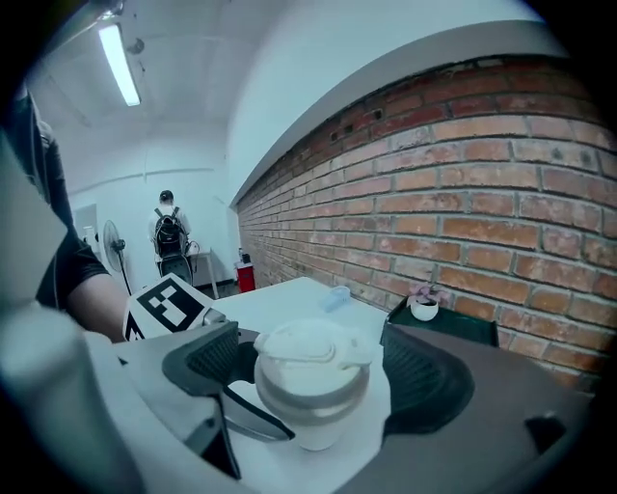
d(the lid at pixel column 311, row 363, the spot at pixel column 410, row 276):
38.8 cm
the lid at pixel column 311, row 363 depth estimate:
7.7 cm
the spot at pixel column 235, row 123 or the spot at pixel column 410, row 276 in front:
The spot at pixel column 410, row 276
farther item, the spot at pixel column 341, row 297 vs the spot at pixel column 233, row 135:
The spot at pixel column 233, row 135
the spot at pixel column 273, row 206 z-depth:
104.0 cm
closer to viewer the spot at pixel column 432, row 271 vs the spot at pixel column 280, row 261:
The spot at pixel column 432, row 271
the spot at pixel column 235, row 123 to the spot at pixel column 432, row 271 dist:
230.7 cm
the spot at pixel column 273, row 206 / the spot at pixel column 341, row 297 distance:
83.3 cm
